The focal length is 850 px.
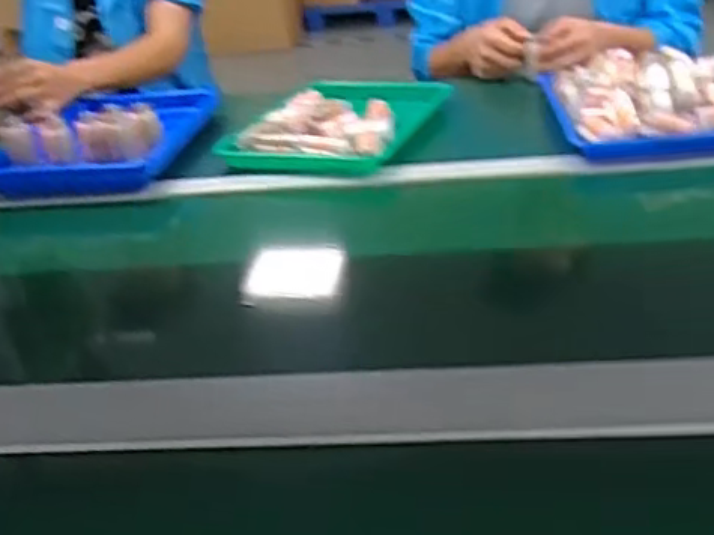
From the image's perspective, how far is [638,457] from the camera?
74.8 cm

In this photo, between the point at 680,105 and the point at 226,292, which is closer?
the point at 680,105

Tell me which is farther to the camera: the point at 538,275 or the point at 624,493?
the point at 538,275

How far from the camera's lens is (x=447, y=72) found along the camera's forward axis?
1653mm

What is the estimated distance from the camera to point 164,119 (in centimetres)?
122.6

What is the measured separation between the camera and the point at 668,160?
1067 mm

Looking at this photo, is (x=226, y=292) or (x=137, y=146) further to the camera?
(x=226, y=292)

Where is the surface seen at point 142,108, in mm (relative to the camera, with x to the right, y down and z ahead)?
(-299, -221, 1195)

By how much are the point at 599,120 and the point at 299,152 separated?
404mm

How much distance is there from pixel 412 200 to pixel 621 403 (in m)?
1.382

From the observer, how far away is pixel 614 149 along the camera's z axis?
3.508ft

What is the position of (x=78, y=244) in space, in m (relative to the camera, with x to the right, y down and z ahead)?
(-0.489, -0.041, 1.516)

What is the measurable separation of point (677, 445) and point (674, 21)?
1.088m

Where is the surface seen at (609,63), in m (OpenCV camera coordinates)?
(0.363, -0.293, 1.199)

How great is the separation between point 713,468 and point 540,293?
1.312 m

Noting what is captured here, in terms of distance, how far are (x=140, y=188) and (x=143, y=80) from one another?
0.508 metres

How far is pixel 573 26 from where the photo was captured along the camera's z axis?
1.386 m

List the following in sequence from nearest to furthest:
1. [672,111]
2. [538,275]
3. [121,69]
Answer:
[672,111] → [121,69] → [538,275]

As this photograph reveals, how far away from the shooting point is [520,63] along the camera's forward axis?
141.8cm

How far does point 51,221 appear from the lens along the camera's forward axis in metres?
1.430

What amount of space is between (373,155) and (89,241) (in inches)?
24.79

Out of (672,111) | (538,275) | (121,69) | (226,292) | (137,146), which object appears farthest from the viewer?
(226,292)

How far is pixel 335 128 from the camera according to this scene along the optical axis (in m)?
1.202
